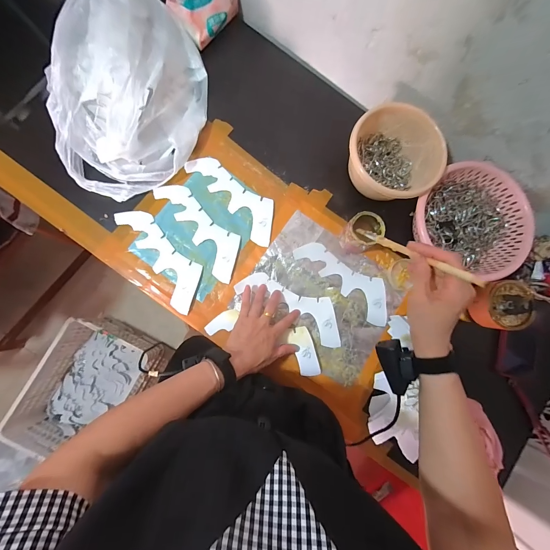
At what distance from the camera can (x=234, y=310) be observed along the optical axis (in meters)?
0.53

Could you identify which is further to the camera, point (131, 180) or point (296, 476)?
point (131, 180)

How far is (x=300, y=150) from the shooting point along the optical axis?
2.278 ft

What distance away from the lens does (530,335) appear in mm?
564

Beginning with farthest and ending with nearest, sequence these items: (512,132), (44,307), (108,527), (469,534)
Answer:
(44,307) > (512,132) > (469,534) > (108,527)

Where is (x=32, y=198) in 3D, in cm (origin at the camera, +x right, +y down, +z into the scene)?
(-45.3, -14.3, 52.0)

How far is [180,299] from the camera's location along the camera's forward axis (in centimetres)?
51.9

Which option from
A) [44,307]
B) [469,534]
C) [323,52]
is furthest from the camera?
[44,307]

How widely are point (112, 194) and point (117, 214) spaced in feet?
0.13

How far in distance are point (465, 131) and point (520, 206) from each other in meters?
0.18

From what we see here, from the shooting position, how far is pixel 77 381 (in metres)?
1.05

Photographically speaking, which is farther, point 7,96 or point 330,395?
point 7,96

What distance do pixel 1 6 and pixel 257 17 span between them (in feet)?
3.82

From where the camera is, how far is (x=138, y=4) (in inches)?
19.11

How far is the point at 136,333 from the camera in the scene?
1146 millimetres

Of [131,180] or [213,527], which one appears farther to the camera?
[131,180]

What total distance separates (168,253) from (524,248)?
0.66 metres

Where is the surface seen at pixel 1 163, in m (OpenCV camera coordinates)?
(-0.498, -0.203, 0.506)

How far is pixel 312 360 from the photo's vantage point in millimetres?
526

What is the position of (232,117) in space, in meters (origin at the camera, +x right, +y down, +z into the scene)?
(-0.099, -0.364, 0.645)

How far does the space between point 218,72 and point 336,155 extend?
31.5cm

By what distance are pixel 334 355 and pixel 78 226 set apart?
21.27 inches

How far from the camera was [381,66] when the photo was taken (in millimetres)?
518
